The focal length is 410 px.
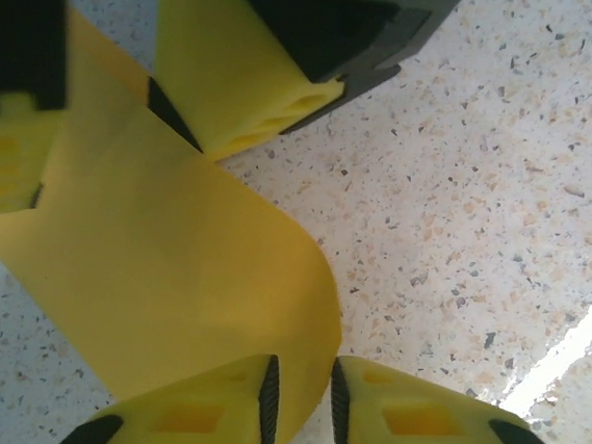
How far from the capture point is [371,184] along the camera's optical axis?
0.140 m

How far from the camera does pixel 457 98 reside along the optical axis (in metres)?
0.138

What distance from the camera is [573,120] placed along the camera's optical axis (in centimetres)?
13.0

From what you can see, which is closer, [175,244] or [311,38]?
[311,38]

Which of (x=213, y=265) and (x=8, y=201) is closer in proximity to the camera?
(x=8, y=201)

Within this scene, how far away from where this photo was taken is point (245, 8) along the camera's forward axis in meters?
0.080

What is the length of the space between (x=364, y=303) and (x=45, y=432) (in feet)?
0.423

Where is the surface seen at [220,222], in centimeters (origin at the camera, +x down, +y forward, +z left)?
(0.0, 14.5, 2.7)

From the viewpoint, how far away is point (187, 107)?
10.1 cm

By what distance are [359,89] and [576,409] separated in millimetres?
116

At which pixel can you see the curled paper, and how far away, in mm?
(175, 289), 145 mm

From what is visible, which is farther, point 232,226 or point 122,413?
point 232,226

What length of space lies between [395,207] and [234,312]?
66mm

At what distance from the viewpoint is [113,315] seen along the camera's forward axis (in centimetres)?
14.9

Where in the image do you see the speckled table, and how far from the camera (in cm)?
(487, 185), 13.3 cm

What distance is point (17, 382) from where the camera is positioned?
155 mm

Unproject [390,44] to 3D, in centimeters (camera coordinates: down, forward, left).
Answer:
(-3.1, 7.1, -1.7)

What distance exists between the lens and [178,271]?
0.477 feet
